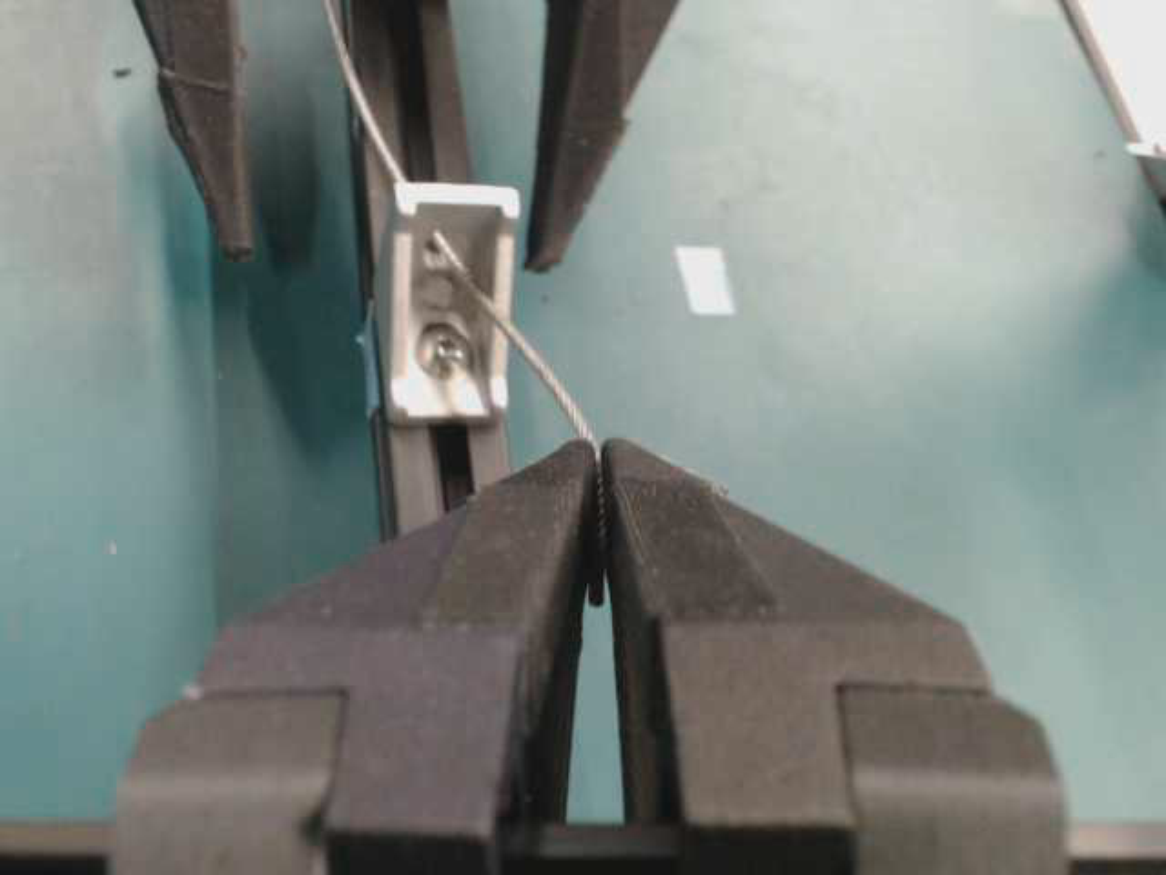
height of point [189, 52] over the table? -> Its height is 0.077 meters.
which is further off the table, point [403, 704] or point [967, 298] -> It's point [403, 704].
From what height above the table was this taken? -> The camera is at 0.201 meters.
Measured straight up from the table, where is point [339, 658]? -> It's 0.137 meters up.
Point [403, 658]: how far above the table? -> Its height is 0.138 meters.
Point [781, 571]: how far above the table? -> It's 0.133 meters up.
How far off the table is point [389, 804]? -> It's 0.143 meters up.
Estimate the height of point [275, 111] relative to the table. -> Its height is 0.000 meters.
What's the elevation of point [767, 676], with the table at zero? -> Its height is 0.143 meters.
